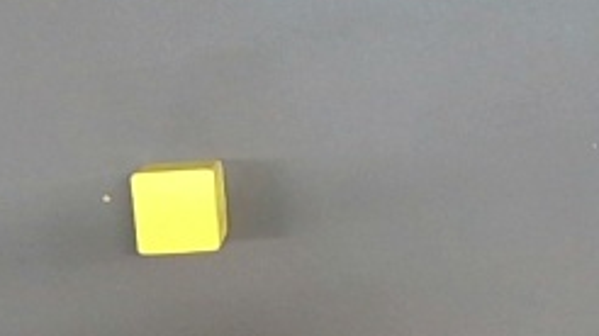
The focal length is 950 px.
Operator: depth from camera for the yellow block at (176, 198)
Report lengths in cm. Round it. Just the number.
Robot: 55
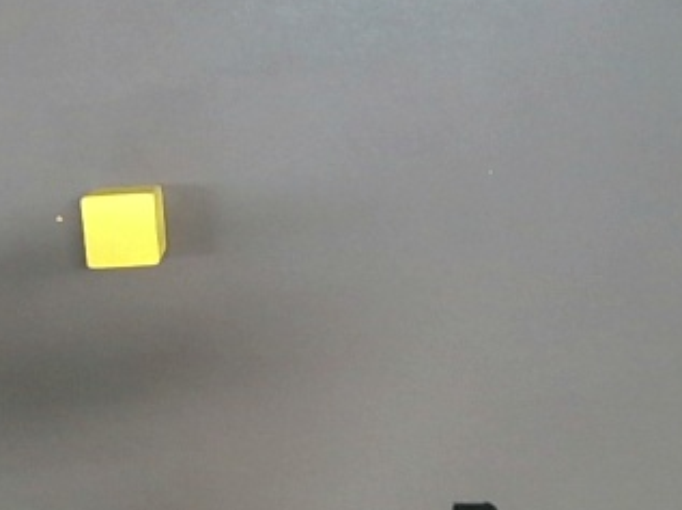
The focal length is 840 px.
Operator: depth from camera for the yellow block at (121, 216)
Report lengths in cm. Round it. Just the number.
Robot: 55
